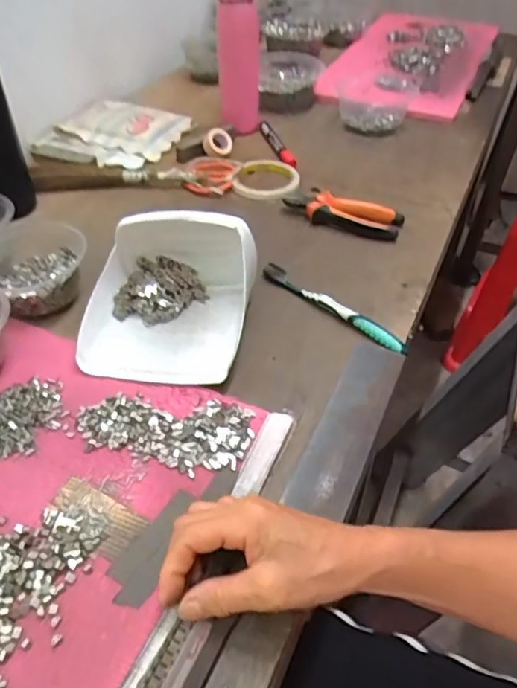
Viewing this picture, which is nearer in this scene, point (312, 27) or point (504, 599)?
point (504, 599)

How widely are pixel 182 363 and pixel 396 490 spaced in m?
0.766

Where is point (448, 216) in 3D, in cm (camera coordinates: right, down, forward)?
(24.7, -16.5, 73.1)

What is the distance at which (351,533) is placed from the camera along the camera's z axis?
366 mm

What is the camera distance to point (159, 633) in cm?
36.1

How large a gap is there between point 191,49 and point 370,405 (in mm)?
836

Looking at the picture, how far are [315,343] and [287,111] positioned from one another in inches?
22.73

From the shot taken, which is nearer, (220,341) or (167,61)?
(220,341)

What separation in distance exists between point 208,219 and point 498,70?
85.5 centimetres

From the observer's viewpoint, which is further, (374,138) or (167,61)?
(167,61)

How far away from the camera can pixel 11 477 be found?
0.440 m

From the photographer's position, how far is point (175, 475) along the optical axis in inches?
17.43

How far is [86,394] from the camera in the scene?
49.7 cm

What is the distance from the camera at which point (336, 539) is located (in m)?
0.356

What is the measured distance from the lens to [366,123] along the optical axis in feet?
3.011

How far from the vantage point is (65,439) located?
1.526ft

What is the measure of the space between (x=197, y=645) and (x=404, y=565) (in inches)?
5.34

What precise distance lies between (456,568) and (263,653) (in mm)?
133

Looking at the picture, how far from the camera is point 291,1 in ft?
4.705

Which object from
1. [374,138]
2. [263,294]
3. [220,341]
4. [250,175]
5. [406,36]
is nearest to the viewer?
[220,341]

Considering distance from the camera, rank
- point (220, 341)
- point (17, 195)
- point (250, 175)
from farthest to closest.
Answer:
point (250, 175) → point (17, 195) → point (220, 341)

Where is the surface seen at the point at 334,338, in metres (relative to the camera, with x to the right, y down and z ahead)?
(0.075, -0.006, 0.566)

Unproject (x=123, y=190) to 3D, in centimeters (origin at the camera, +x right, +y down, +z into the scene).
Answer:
(-18.5, -21.0, 76.6)
